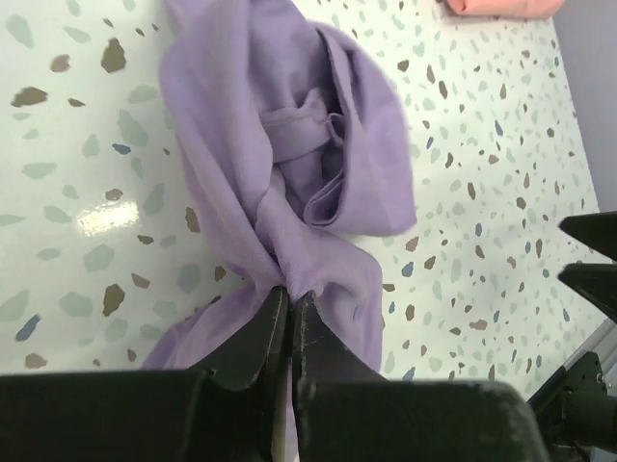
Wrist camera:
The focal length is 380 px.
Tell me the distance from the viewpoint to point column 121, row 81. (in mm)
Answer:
around 253 millimeters
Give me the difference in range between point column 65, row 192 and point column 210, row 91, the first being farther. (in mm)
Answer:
around 69 millimeters
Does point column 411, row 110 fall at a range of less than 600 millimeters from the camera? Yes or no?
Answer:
yes
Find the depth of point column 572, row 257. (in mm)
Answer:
around 535 millimeters
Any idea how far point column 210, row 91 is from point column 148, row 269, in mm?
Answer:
around 141 millimeters
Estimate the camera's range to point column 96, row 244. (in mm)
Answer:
around 238 millimeters
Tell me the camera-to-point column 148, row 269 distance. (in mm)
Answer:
around 253 millimeters
